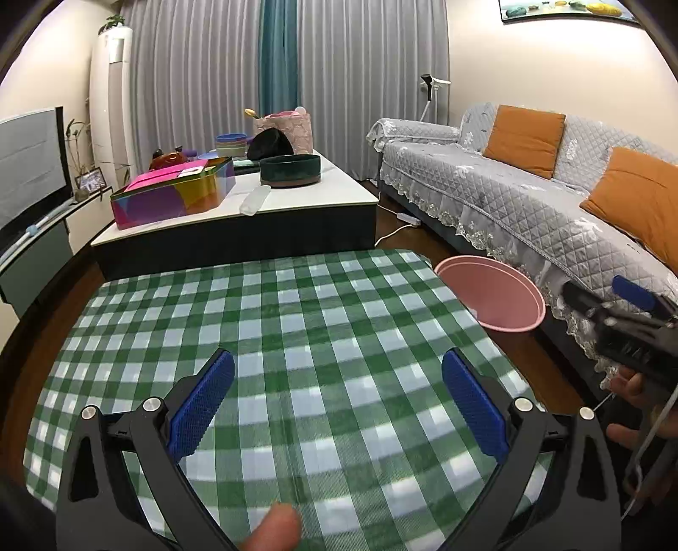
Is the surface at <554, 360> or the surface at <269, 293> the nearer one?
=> The surface at <269, 293>
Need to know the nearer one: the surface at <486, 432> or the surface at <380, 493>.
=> The surface at <486, 432>
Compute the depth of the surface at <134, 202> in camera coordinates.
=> Around 37.4 centimetres
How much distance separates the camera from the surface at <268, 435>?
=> Around 20.8 centimetres
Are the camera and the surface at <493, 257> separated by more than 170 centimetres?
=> Nope
